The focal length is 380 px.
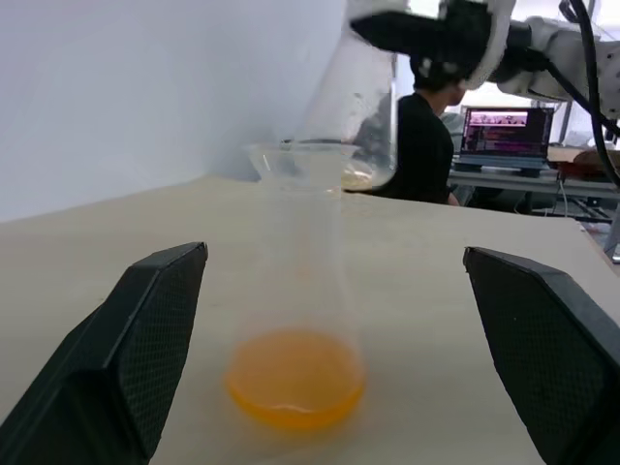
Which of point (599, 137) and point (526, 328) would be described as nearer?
point (526, 328)

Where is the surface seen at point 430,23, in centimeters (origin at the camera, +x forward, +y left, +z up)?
(25.4, -8.1, 14.2)

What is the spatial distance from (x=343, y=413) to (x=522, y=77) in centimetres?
28.5

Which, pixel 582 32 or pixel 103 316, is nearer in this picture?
pixel 103 316

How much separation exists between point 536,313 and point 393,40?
9.38 inches

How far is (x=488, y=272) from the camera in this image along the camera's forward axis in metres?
0.090

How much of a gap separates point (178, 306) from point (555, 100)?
35.4 centimetres

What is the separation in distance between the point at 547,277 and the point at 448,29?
0.237m

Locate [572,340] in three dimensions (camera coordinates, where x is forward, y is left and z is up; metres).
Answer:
(0.063, -0.044, -0.018)

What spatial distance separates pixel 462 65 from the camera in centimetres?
26.7

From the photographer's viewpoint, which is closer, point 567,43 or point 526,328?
point 526,328

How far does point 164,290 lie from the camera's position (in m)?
0.072

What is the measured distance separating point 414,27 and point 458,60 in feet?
0.129

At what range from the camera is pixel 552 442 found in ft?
0.218

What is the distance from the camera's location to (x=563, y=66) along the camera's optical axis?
288 millimetres

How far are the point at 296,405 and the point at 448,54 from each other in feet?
0.815

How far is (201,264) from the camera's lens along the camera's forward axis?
9.8cm

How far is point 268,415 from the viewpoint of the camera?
0.215 meters

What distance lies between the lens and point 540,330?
0.070m

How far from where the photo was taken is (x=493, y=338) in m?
0.086

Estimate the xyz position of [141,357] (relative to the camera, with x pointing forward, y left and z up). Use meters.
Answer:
(0.064, 0.028, -0.021)
